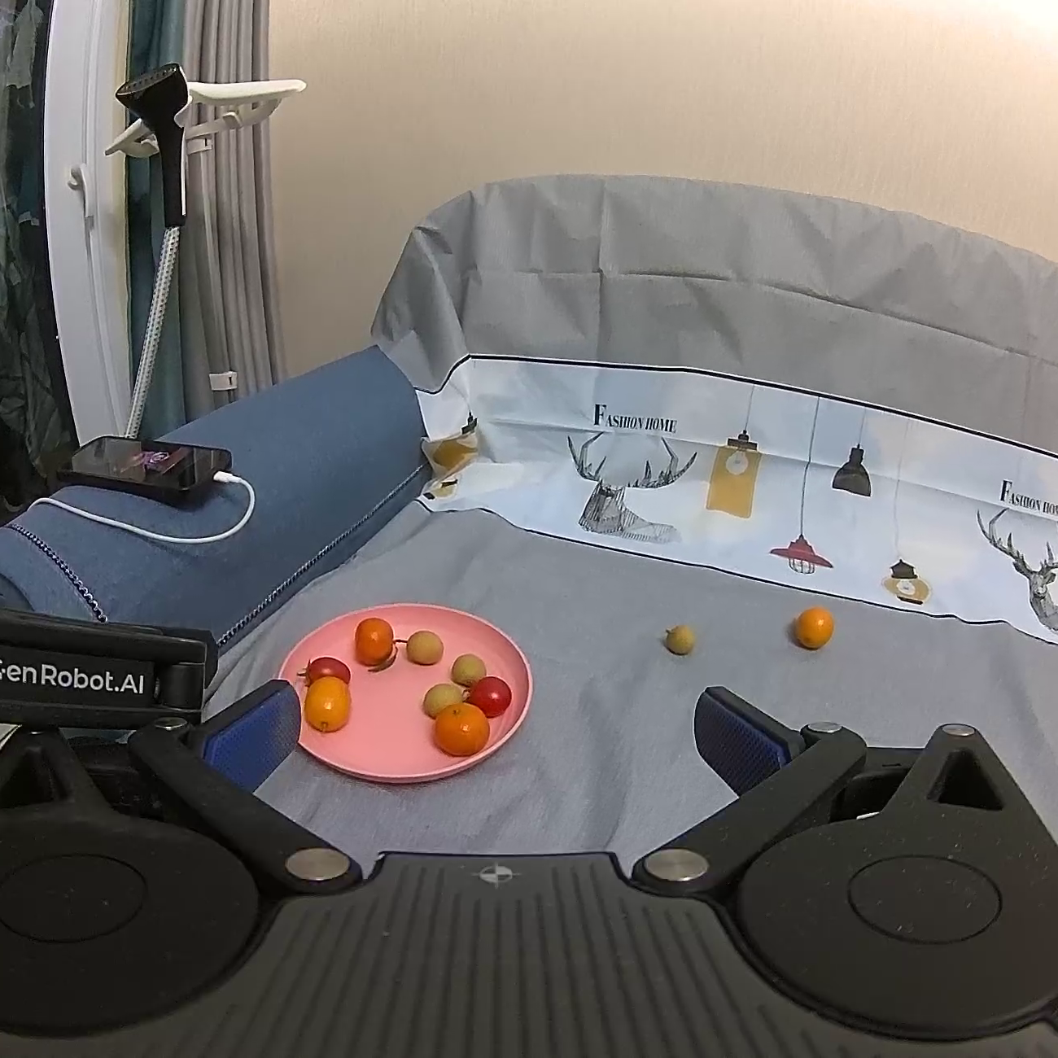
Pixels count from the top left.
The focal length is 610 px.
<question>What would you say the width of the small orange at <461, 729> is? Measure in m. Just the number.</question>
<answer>0.039</answer>
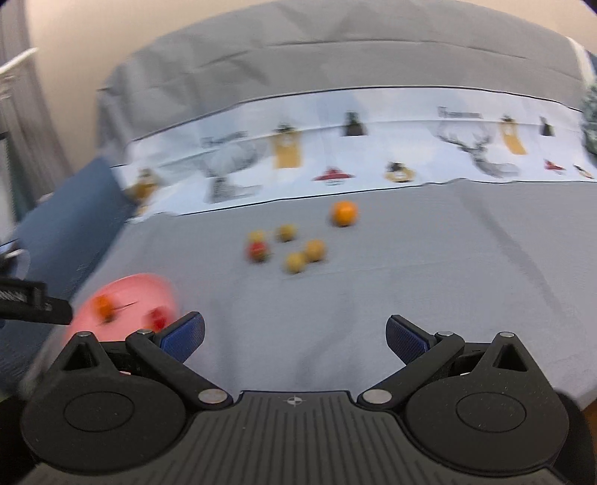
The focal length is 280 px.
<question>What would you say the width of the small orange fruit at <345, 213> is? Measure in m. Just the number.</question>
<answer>0.040</answer>
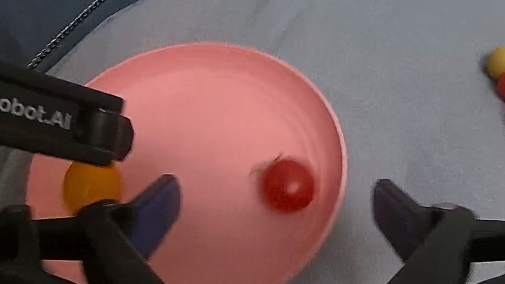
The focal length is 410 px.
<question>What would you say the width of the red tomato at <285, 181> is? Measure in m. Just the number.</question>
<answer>0.028</answer>
